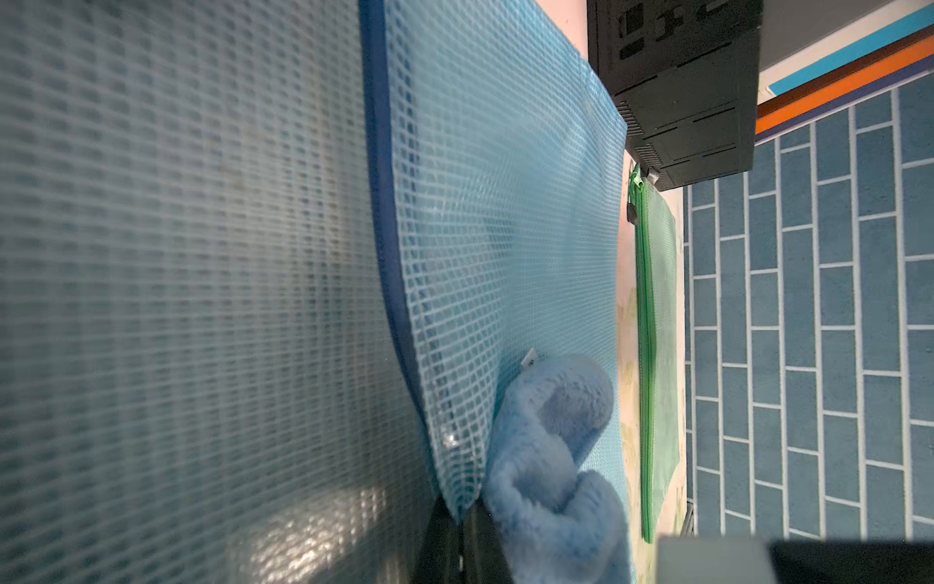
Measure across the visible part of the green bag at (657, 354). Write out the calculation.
True size ~ 35.1 cm
Edges: (650, 185), (664, 497)
Apparent size = sqrt((664 - 650)**2 + (497 - 185)**2) = 312 px
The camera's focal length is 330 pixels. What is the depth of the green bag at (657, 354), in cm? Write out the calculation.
Distance from the camera = focal length * true size / apparent size = 330 * 35.1 / 312 = 37.1 cm
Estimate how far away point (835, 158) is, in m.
0.513
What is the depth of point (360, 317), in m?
0.081
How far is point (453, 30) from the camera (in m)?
0.088
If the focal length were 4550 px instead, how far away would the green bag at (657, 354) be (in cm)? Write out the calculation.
Distance from the camera = focal length * true size / apparent size = 4550 * 35.1 / 312 = 511.9 cm
